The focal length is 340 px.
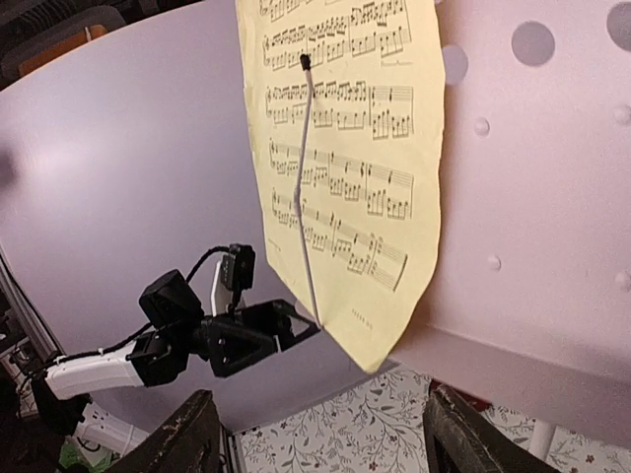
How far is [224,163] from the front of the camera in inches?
25.13

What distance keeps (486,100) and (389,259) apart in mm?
108

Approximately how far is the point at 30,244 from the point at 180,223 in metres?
0.351

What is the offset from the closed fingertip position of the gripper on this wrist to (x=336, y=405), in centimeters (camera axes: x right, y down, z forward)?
(4.5, 35.3, 63.6)

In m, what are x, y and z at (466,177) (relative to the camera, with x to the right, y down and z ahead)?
(0.071, -0.027, 0.147)

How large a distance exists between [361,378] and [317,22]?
79.0 centimetres

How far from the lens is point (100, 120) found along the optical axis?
535 millimetres

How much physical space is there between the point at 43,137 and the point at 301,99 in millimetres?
604

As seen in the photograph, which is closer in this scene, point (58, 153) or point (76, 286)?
point (58, 153)

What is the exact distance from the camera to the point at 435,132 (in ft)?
0.477

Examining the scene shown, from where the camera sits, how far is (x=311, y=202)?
260 millimetres

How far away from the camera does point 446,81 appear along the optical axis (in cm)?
14.1

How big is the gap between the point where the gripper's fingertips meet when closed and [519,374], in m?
0.103

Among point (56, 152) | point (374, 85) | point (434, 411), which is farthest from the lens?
point (56, 152)

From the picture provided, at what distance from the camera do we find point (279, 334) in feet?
1.370

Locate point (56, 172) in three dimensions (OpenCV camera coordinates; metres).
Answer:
(-0.521, -0.124, 0.524)

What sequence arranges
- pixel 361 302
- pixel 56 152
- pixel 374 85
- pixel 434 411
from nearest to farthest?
pixel 434 411, pixel 374 85, pixel 361 302, pixel 56 152

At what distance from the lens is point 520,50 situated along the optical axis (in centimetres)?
10.4

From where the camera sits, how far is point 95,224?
573mm

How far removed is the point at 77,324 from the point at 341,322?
26.69 inches

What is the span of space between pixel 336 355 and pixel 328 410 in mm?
145

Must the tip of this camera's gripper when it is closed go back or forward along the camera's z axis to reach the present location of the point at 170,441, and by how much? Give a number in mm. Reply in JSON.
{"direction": "back", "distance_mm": 31}

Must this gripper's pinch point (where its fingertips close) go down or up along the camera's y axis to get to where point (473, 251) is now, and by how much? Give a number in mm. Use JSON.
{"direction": "up", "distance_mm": 44}

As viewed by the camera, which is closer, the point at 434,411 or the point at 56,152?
the point at 434,411

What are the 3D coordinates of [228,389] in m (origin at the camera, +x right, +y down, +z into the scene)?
(-0.216, 0.376, 0.738)

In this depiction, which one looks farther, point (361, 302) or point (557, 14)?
point (361, 302)

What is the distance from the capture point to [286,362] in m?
0.769
